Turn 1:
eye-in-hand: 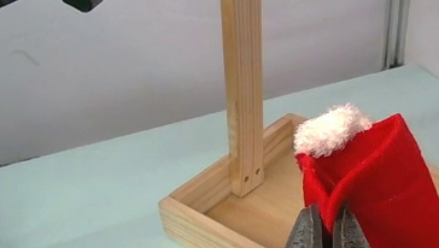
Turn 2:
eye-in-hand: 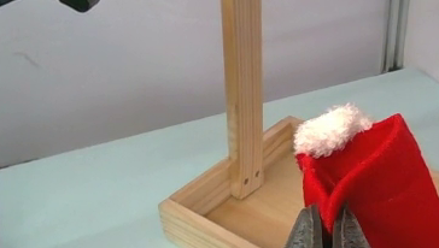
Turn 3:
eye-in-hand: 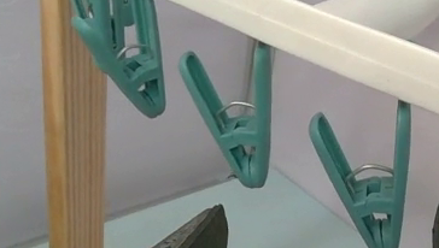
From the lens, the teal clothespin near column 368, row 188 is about 17cm away.
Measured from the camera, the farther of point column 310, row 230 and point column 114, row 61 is point column 310, row 230.
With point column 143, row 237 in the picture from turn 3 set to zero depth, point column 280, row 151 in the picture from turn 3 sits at 15cm.
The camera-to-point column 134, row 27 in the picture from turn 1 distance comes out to 82cm.
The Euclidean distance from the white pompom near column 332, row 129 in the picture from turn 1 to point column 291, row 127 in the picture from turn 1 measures 55cm.
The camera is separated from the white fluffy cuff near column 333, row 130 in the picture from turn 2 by 16cm.
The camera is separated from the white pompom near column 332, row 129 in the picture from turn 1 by 16cm.
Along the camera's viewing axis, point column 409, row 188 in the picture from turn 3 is 65cm out.
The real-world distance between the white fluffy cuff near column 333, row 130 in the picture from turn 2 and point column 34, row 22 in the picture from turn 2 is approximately 68cm.
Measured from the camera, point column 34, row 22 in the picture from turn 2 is 77cm away.
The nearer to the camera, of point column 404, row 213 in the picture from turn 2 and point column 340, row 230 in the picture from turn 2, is point column 340, row 230 in the picture from turn 2.
